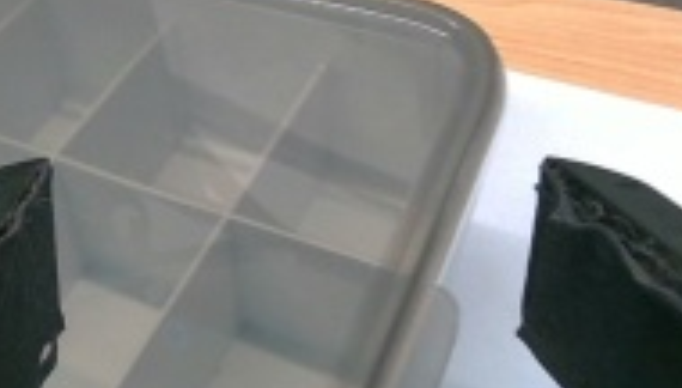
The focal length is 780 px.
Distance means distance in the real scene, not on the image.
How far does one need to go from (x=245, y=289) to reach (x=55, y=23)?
144mm

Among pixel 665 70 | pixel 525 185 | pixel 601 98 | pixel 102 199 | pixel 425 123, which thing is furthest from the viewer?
pixel 665 70

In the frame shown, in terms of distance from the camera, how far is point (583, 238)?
0.09 meters

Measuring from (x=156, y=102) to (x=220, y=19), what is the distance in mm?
39

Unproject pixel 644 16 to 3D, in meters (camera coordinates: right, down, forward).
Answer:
(0.146, -0.087, 0.402)

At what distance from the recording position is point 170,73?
284mm

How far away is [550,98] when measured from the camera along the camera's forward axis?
0.34 meters

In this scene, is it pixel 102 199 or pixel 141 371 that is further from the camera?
pixel 102 199

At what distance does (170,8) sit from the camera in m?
0.28

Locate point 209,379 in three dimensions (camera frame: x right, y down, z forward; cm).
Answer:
(-4.1, 5.7, 23.9)

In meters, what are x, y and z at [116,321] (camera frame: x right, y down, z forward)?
(-0.076, 0.043, 0.256)

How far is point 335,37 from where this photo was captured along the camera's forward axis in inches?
10.13

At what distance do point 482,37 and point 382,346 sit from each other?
4.16 inches

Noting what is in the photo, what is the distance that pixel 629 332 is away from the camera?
8.6 centimetres

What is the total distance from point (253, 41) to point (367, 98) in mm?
45

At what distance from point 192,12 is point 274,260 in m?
0.10

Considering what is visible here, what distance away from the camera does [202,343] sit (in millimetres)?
224

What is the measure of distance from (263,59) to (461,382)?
0.412 feet

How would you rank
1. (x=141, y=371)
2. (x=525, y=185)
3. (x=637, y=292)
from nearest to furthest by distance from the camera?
1. (x=637, y=292)
2. (x=141, y=371)
3. (x=525, y=185)

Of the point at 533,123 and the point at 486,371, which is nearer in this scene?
the point at 486,371

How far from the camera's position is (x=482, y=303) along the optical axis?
0.27 metres

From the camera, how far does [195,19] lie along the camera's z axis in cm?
27.4

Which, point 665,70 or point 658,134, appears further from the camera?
point 665,70
